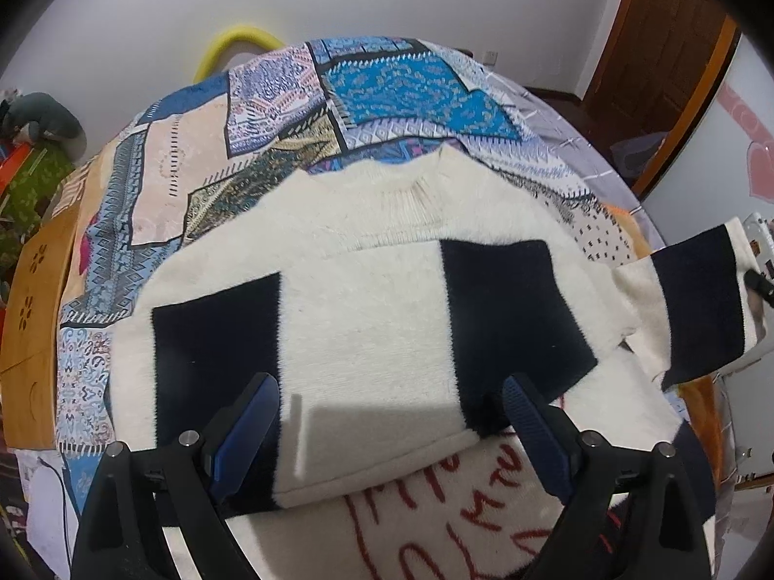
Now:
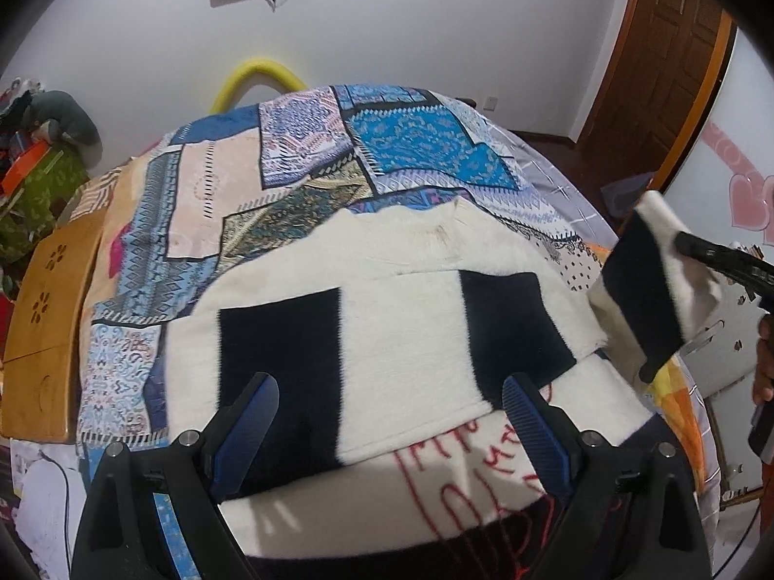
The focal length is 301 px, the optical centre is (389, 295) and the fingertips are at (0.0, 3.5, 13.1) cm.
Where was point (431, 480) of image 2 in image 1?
[388, 537]
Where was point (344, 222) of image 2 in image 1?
[297, 185]
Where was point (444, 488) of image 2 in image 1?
[404, 548]
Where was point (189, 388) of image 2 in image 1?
[130, 401]
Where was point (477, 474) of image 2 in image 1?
[451, 531]
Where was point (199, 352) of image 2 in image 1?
[137, 358]
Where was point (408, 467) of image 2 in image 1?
[361, 518]
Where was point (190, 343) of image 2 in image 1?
[130, 348]
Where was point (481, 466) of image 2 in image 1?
[458, 520]
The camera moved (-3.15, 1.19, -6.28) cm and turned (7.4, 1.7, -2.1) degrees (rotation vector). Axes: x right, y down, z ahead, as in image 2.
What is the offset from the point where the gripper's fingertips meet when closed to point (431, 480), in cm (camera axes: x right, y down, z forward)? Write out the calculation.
In image 1: (388, 537)
Lens distortion: too large to triangulate
Depth ~ 15.0 cm
Right of the camera ~ 2.4 cm
Down from the camera ~ 10.8 cm
Offset = (right, down, depth) - fingertips = (2.4, 10.8, 15.0) - (0.0, 3.5, 13.1) = (2.4, 7.3, 1.9) cm
If I closed now, would that point be between the fingertips? no
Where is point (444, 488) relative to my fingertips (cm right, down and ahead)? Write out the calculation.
In image 1: (404, 548)
Lens distortion: too large to triangulate
Depth ~ 14.5 cm
Right of the camera ~ 3.1 cm
Down from the camera ~ 11.1 cm
Offset = (right, down, depth) - fingertips = (3.1, 11.1, 14.5) - (0.0, 3.5, 13.1) = (3.1, 7.6, 1.4) cm
If I closed now, would that point be between the fingertips? no
